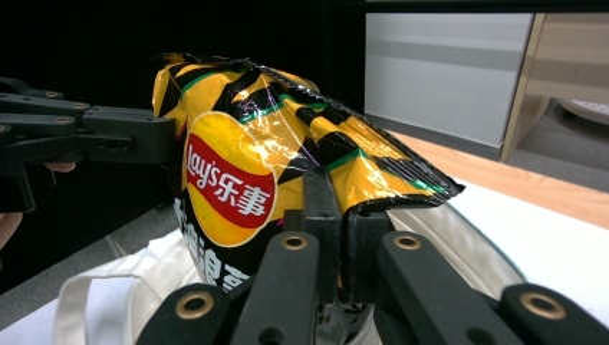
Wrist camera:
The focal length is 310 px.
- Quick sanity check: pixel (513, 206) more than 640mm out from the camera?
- no
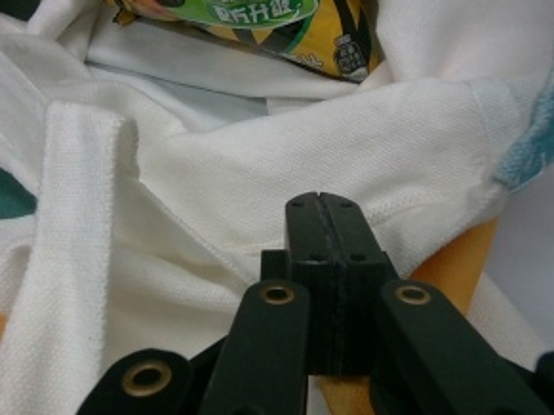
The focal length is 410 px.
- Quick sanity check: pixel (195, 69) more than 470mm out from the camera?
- no
